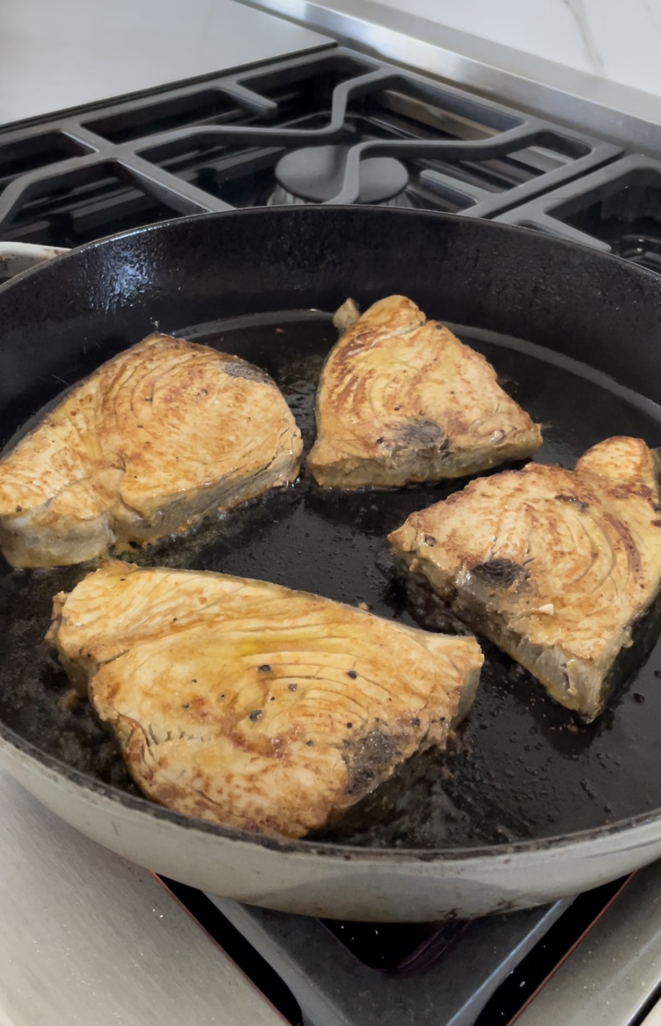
**Question:** What's the biggest dimension of the burner cap in centimeters? Number only.
**Answer:** 7.9

**Question:** how long the seared fish steak at (x=256, y=690) in real life
I need it in centimeters. Number only.
**Answer:** 15.7

**Question:** Could you tell me the width of the seared fish steak at (x=256, y=690) in centimeters? Number only.
**Answer:** 9.3

**Question:** What distance separates the burner cap from the camera in centimeters? Number only.
**Answer:** 69.9

